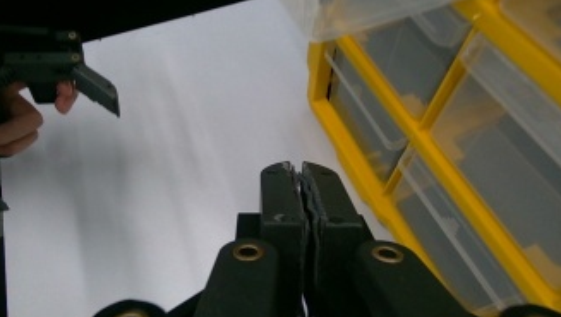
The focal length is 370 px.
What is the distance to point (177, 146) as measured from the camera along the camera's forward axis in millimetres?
389

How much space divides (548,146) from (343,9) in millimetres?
105

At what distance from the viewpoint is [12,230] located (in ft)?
1.095

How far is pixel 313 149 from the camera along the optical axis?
39.0 cm

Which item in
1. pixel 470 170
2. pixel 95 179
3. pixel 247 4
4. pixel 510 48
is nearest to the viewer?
pixel 510 48

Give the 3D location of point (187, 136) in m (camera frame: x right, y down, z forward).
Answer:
(-0.100, -0.024, 0.396)

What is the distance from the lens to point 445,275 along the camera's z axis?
11.55 inches

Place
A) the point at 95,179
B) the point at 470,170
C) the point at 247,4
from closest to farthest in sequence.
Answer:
1. the point at 470,170
2. the point at 95,179
3. the point at 247,4

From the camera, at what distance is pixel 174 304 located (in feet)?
0.999

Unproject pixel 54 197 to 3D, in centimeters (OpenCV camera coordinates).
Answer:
(-22.3, 3.9, 35.3)

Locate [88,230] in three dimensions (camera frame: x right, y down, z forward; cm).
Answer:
(-18.0, 6.7, 33.7)

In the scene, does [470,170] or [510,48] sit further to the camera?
[470,170]

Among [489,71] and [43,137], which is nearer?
[489,71]

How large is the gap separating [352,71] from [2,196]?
1.162 ft

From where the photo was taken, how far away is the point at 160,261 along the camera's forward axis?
1.062 feet

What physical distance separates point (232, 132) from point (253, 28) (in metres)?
0.169

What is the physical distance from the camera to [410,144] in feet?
0.870

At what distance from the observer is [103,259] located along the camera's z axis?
0.323 metres

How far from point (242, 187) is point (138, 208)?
0.336ft

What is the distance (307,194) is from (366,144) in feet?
0.851

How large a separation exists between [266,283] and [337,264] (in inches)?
0.79

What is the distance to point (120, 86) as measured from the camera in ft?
1.409

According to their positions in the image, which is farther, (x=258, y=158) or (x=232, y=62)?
(x=232, y=62)
